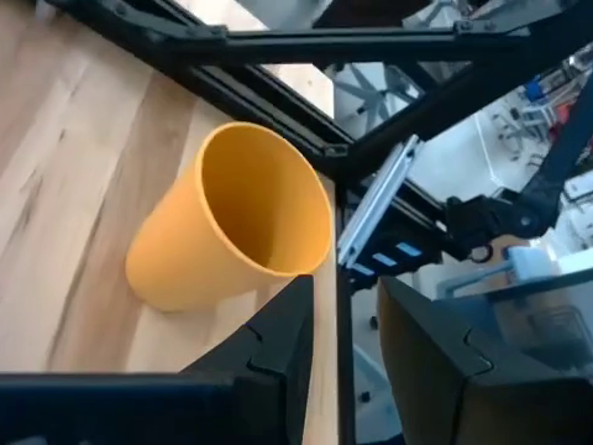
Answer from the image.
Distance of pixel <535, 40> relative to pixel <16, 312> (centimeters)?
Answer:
Around 42 cm.
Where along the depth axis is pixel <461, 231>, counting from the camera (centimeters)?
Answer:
It's 58 cm away.
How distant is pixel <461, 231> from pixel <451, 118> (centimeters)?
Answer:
That's roughly 24 cm.
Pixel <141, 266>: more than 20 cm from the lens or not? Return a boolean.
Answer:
True
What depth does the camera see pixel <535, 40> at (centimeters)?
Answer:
Maybe 32 cm.
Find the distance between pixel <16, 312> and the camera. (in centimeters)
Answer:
It's about 22 cm away.
